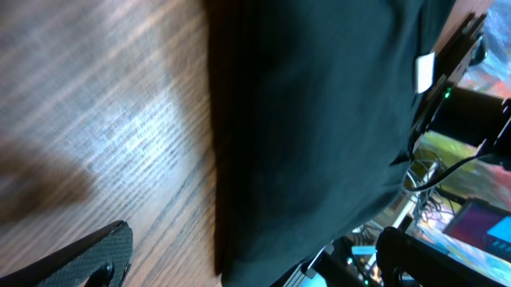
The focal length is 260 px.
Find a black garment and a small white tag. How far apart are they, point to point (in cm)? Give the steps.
Black garment: pixel (332, 50), depth ≈ 10.3 cm
Small white tag: pixel (425, 62), depth ≈ 19.5 cm
Offset across the image ≈ 10.1 cm
Depth offset = 19.5 − 10.3 = 9.2 cm
Distance = √(offset across the image² + depth offset²) = √(10.1² + 9.2²) = 13.7 cm
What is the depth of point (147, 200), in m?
0.120
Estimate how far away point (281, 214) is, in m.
0.140
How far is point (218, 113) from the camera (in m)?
0.126
